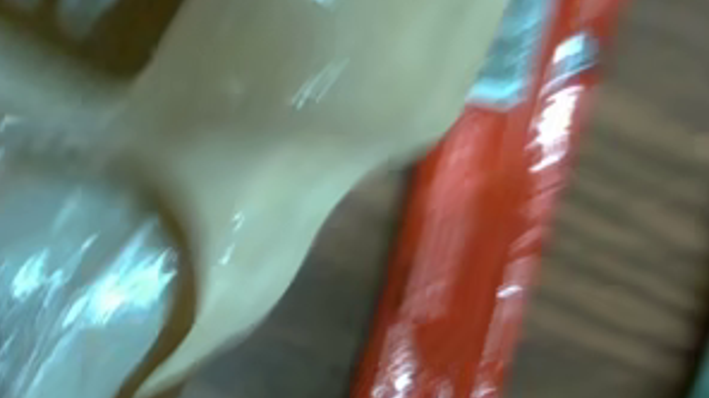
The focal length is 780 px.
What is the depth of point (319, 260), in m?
0.158
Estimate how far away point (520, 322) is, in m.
0.167
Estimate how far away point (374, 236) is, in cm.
15.7
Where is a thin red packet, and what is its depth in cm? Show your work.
Position in the image: (489, 181)
Endpoints: (403, 227), (535, 270)
Span in the image = √((535 − 403)² + (270 − 227)²) = 139 px
True span ≈ 2.7 cm
Distance from the camera = focal length × true span ÷ span in the image = 780 × 2.7 ÷ 139 = 15.2 cm
